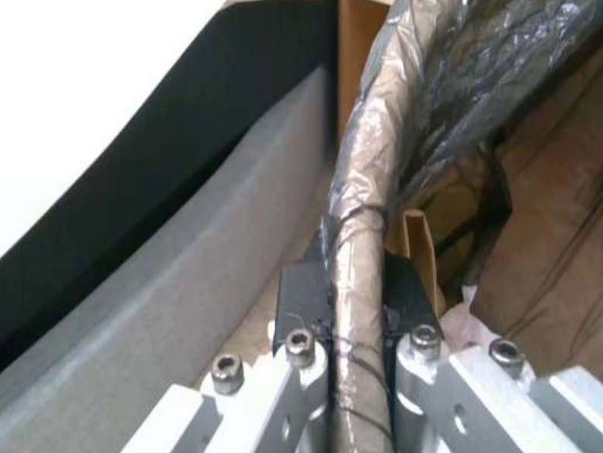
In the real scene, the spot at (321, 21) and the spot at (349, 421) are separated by 55.3 centimetres, point to point.
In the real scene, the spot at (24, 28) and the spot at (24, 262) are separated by 19.9 centimetres, point to point.
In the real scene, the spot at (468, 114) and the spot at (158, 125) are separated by 32.7 centimetres, point to point.
